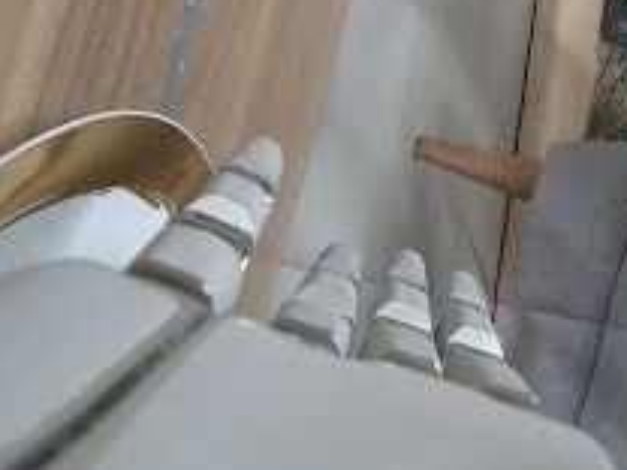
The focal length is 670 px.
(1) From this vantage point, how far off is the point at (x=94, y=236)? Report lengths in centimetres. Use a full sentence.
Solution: Judging by eye, the point at (x=94, y=236) is 24.8 centimeters from the camera.
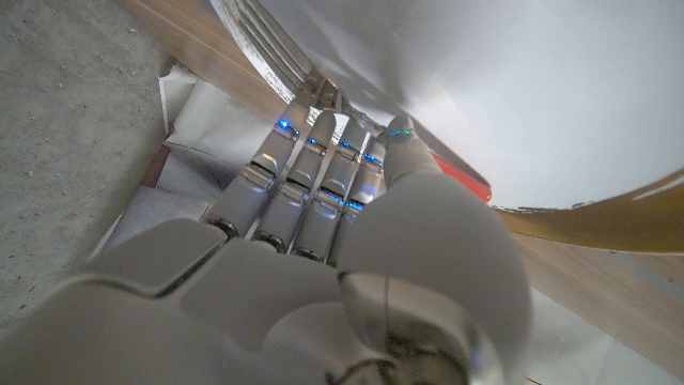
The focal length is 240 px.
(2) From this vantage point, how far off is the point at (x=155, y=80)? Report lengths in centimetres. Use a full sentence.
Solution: Judging by eye, the point at (x=155, y=80) is 42.7 centimeters from the camera.
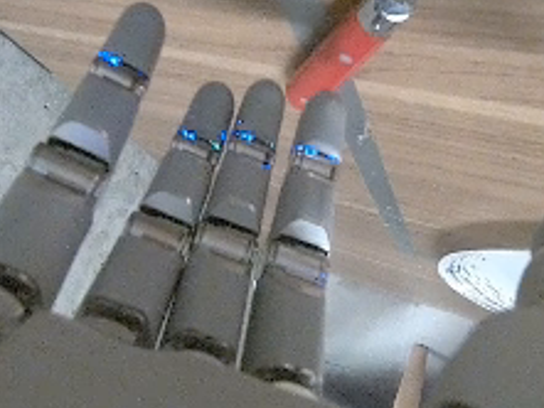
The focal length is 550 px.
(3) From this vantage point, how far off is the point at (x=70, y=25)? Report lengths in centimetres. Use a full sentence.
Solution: Judging by eye, the point at (x=70, y=25) is 29.8 centimeters from the camera.
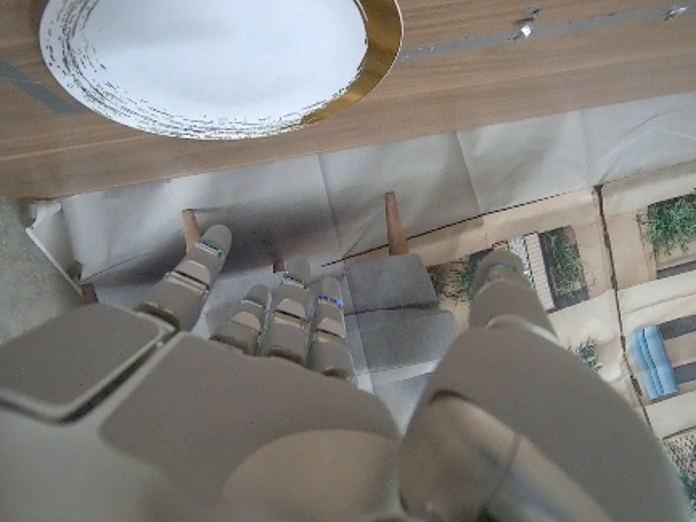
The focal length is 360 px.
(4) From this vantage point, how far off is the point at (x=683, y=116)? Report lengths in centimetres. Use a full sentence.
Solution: Judging by eye, the point at (x=683, y=116) is 66.6 centimeters from the camera.
